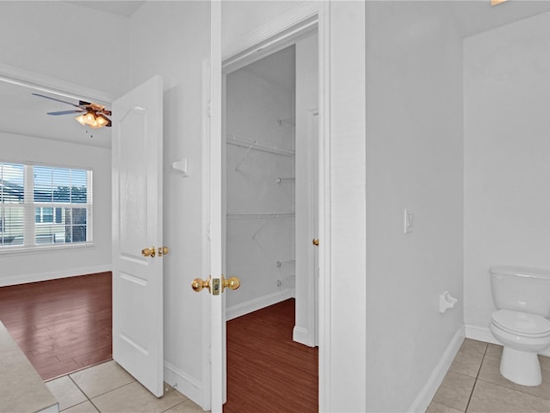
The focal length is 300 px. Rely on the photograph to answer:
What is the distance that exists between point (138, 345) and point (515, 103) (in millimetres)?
3566

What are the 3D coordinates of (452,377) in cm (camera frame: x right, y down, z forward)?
(125, 120, 209)

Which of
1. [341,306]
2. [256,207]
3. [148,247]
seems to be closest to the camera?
[341,306]

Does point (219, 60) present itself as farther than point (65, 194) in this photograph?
No

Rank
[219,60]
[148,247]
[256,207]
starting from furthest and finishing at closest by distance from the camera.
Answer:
[256,207] → [148,247] → [219,60]

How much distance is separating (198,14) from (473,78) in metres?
2.48

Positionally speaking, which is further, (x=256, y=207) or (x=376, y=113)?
(x=256, y=207)

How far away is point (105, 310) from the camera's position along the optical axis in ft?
11.2

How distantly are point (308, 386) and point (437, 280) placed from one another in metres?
1.13

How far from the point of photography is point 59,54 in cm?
211

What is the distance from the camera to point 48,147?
5033mm

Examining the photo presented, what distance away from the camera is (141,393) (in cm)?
197

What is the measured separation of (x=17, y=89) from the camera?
3.44 meters

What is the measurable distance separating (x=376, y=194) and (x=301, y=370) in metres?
1.66

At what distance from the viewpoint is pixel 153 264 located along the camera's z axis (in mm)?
1927

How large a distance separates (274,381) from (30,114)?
4.63 meters

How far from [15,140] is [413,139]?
5.63 m

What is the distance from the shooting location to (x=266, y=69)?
348 centimetres

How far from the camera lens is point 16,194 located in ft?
15.5

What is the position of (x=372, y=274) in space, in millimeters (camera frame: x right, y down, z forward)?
(395, 276, 1211)

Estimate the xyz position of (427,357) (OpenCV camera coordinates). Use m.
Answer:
(0.94, 0.93, 1.83)

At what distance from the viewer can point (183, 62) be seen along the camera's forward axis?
1.99 m

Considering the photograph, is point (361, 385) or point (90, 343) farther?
point (90, 343)
